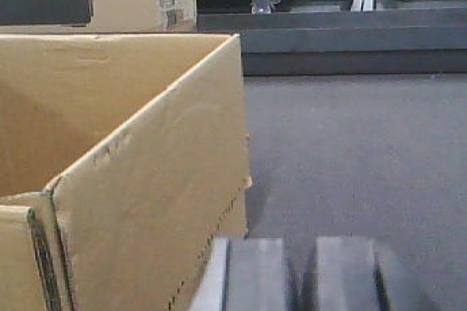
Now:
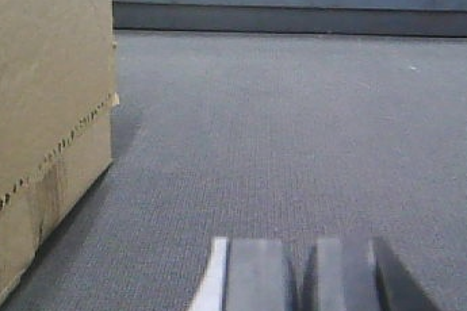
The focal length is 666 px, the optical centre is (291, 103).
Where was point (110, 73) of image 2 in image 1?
[245, 160]
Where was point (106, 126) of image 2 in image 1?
[242, 205]
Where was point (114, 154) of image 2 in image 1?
[248, 224]
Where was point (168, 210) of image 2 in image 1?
hidden
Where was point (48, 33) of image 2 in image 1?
[198, 154]
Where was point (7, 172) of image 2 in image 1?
[173, 279]
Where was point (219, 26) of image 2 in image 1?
[336, 70]
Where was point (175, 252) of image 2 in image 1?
out of view
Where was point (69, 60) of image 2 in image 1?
[214, 167]
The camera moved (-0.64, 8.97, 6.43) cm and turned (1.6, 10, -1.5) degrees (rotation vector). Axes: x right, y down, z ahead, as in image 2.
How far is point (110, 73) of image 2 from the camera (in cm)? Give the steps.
Same point in image 1: (245, 160)
Lens distortion: small
With the camera's turn undone = (245, 160) rotated by (-1.6, -10, 1.5) degrees = (123, 178)
Shift in y = 178 - 73 = 105 px
Pixels from centre = 178 - 103 = 75 px
Depth = (focal length × move down - pixels from centre × move ahead) / shift = (666 × 8.97 - 75 × 6.43) / 105 = (5974.02 - 482.25) / 105 = 5491.77 / 105 = 52.3 cm
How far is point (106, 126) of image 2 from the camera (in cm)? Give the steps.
Same point in image 1: (242, 205)
Lens distortion: small
With the camera's turn undone = (242, 205) rotated by (-1.6, -10, 1.5) degrees = (119, 225)
Shift in y = 225 - 126 = 99 px
Pixels from centre = 225 - 103 = 122 px
Depth = (focal length × move down - pixels from centre × move ahead) / shift = (666 × 8.97 - 122 × 6.43) / 99 = (5974.02 - 784.46) / 99 = 5189.56 / 99 = 52.4 cm
